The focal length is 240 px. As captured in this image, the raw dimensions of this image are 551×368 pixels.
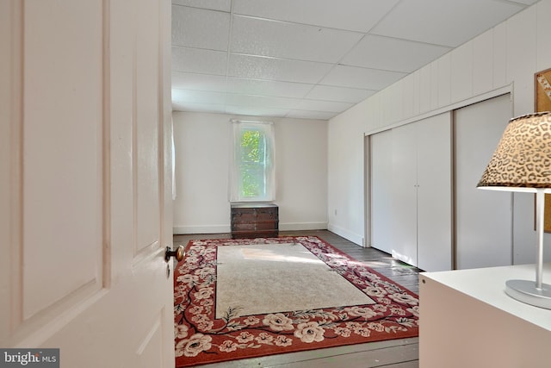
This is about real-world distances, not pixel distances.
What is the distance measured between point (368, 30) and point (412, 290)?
2.51 m

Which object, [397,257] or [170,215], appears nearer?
[170,215]

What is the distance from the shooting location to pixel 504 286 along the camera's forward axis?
1.09 m

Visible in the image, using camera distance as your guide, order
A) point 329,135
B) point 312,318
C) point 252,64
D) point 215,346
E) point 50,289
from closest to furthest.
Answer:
point 50,289 < point 215,346 < point 312,318 < point 252,64 < point 329,135

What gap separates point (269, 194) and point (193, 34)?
347cm

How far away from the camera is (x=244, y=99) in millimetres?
4066

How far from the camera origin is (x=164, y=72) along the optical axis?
88cm

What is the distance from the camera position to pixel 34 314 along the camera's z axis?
33 centimetres

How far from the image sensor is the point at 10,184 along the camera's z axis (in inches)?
11.8

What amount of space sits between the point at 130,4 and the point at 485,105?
9.35 feet

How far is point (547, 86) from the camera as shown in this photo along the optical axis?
1.74 metres

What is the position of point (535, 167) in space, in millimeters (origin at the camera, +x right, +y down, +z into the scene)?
(911, -57, 856)

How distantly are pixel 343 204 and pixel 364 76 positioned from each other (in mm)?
2463

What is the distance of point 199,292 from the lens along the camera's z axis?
93.5 inches

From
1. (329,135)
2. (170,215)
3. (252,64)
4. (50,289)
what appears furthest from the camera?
(329,135)

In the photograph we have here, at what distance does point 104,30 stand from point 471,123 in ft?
9.76

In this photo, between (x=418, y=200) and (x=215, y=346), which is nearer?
(x=215, y=346)

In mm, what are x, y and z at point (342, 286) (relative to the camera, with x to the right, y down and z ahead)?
(688, 1057, 2518)

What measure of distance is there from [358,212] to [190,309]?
311cm

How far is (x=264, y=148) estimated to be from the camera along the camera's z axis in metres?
5.23

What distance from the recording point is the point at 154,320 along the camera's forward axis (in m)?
0.75

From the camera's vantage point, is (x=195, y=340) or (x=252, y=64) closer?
(x=195, y=340)

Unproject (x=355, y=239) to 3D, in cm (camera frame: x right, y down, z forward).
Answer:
(141, 98, 433)
